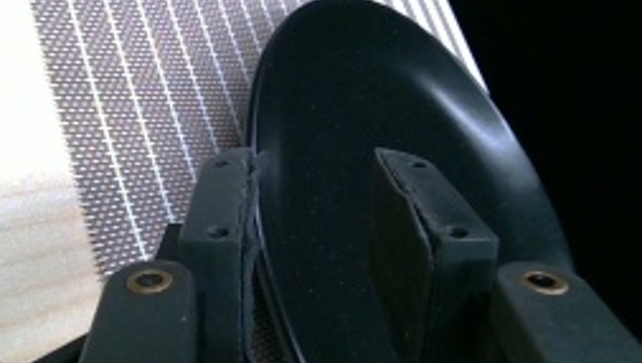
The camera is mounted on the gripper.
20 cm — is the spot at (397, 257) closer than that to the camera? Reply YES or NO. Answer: YES.
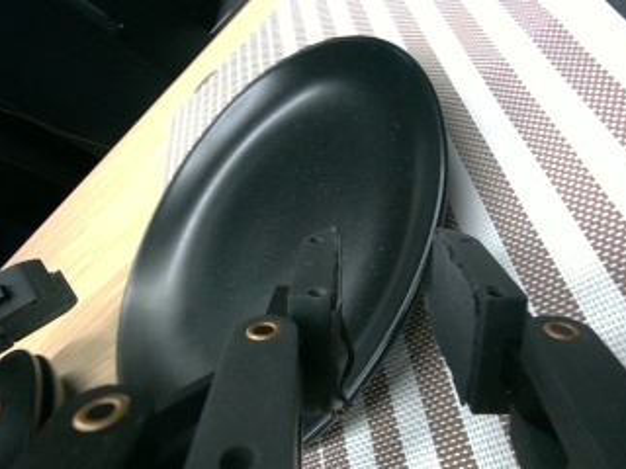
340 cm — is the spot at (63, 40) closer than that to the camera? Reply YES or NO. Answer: YES.
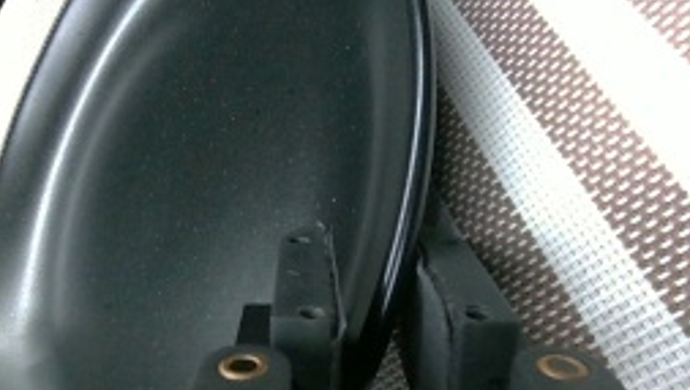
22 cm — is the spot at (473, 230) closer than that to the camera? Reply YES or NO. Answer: YES.
